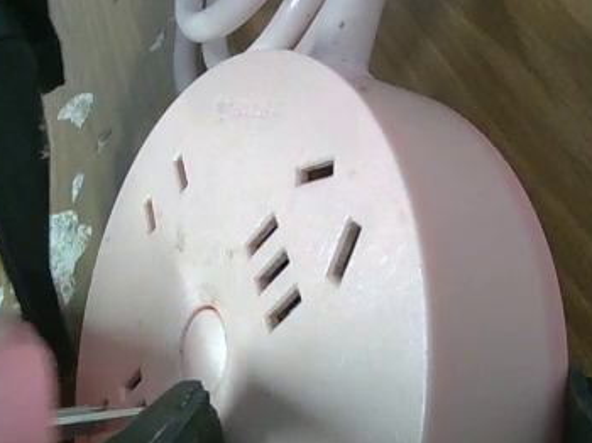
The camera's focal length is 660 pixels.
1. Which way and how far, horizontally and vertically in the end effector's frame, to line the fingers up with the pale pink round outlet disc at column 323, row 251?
left: 0.9 cm, up: 2.5 cm
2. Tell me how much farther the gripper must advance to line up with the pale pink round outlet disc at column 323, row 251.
about 0.6 cm
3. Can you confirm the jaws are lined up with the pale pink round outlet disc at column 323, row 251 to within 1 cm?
no
